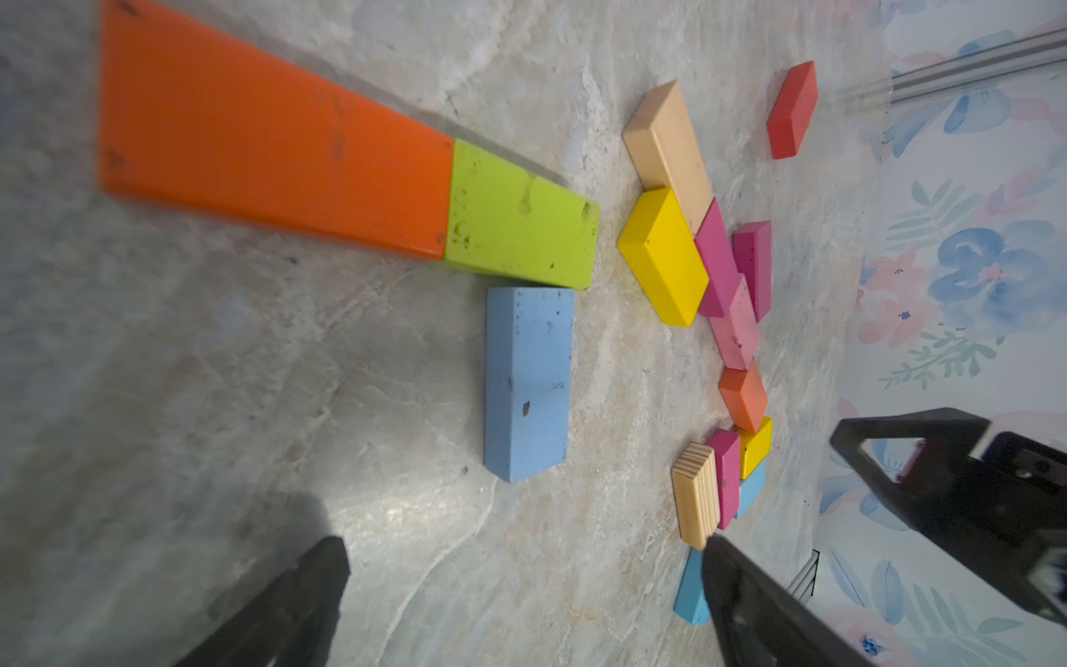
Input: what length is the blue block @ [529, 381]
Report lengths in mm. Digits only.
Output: 59
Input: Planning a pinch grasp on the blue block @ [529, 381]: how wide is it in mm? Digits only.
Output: 30
